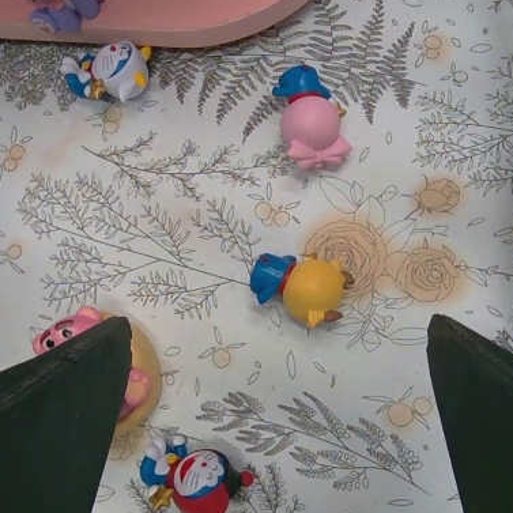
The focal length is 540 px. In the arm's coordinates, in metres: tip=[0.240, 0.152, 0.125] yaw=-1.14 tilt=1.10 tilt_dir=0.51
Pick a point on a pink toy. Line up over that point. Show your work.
Pink toy: pixel (312, 117)
Where the gripper would land: (319, 351)
Offset right in the image ≈ 0.001 m
Offset up in the image ≈ 0.108 m
Image right, in the arm's axes = (cos(yaw), sin(yaw)) = (cos(-1.14), sin(-1.14)) = (0.418, -0.909)
Image up, in the arm's axes = (-sin(yaw), cos(yaw)) = (0.909, 0.418)
Move = offset right * image right + offset up * image up = 0.001 * (0.418, -0.909) + 0.108 * (0.909, 0.418) = (0.099, 0.044) m
New position = tip + move = (0.240, 0.152) + (0.099, 0.044) = (0.339, 0.196) m
Distance to move = sqrt(0.099^2 + 0.044^2) = 0.108 m
Lined up before the move (within 0.02 m)? 0.108 >= 0.02, so no
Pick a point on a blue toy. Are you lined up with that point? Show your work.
Blue toy: pixel (300, 80)
Where the gripper would land: (319, 351)
Offset right in the image ≈ -0.005 m
Offset up in the image ≈ 0.130 m
Image right, in the arm's axes = (cos(yaw), sin(yaw)) = (cos(-1.14), sin(-1.14)) = (0.418, -0.909)
Image up, in the arm's axes = (-sin(yaw), cos(yaw)) = (0.909, 0.418)
Move = offset right * image right + offset up * image up = -0.005 * (0.418, -0.909) + 0.130 * (0.909, 0.418) = (0.116, 0.059) m
New position = tip + move = (0.240, 0.152) + (0.116, 0.059) = (0.356, 0.211) m
Distance to move = sqrt(0.116^2 + 0.059^2) = 0.130 m
Lined up (within 0.02 m)? 0.130 >= 0.02, so no
